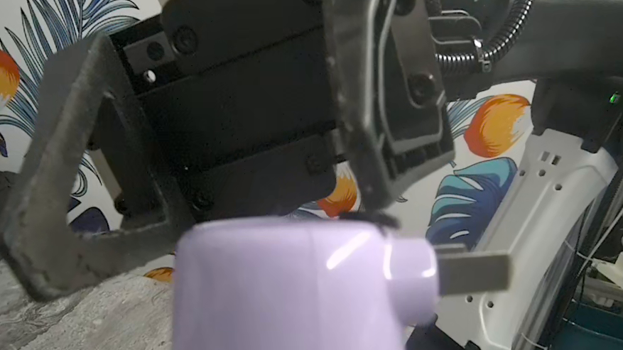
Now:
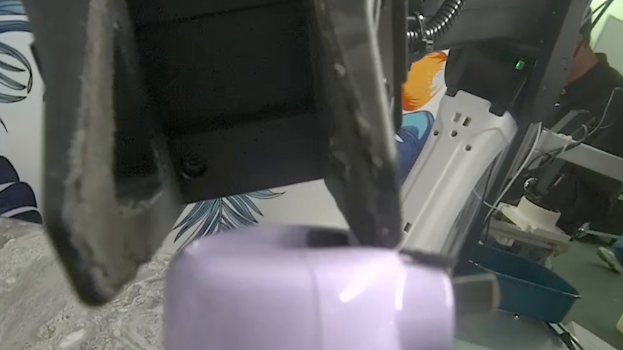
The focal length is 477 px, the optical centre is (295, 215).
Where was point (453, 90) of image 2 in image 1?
[539, 129]
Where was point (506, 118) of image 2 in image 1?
[602, 155]
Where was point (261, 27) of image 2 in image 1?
moved
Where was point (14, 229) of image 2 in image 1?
hidden
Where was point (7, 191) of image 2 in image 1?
hidden
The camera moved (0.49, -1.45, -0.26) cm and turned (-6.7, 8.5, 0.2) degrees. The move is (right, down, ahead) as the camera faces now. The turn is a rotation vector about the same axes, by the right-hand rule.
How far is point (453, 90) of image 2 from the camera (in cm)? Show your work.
In image 1: (539, 129)
Lens distortion: small, but non-square pixels can throw off triangulation
Depth by eye ≈ 46.1 cm
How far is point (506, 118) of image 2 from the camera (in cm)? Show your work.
In image 1: (602, 155)
Lens distortion: small, but non-square pixels can throw off triangulation
Depth by eye ≈ 43.5 cm
